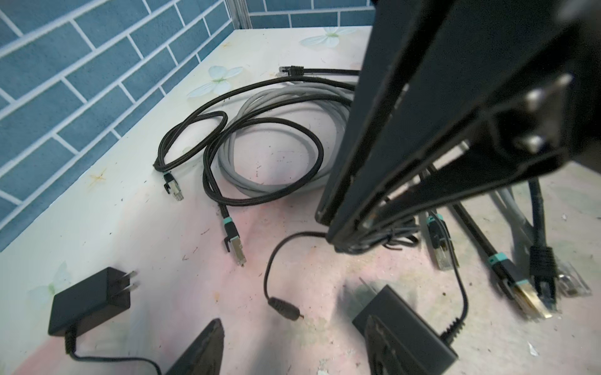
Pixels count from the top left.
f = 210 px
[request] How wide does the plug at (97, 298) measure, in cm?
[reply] About 4.0 centimetres.
